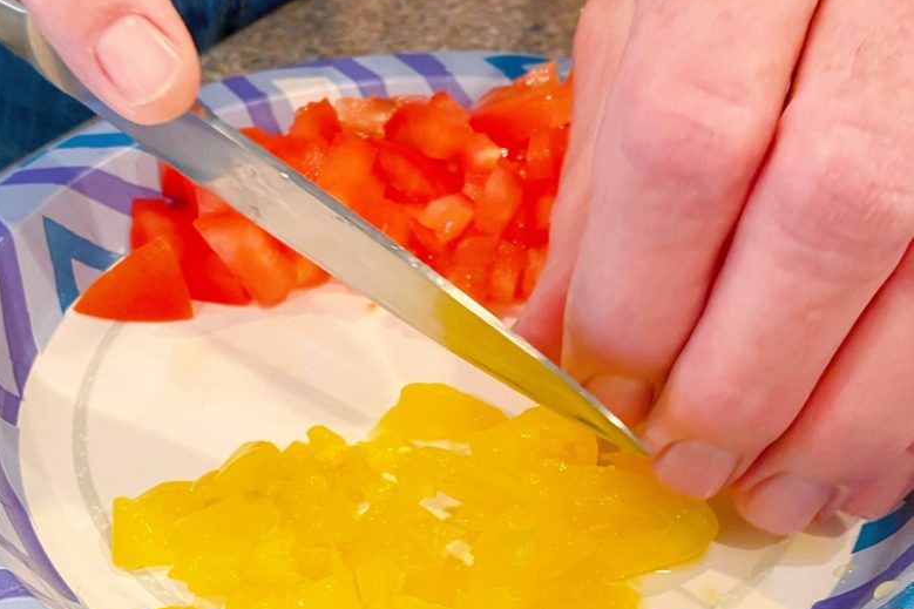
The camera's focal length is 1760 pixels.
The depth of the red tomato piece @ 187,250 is 0.378 m.
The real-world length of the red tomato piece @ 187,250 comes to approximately 0.032 m.
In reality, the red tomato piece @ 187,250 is 0.016 m wide.
